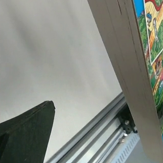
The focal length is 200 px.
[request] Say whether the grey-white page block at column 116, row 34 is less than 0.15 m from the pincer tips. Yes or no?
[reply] yes
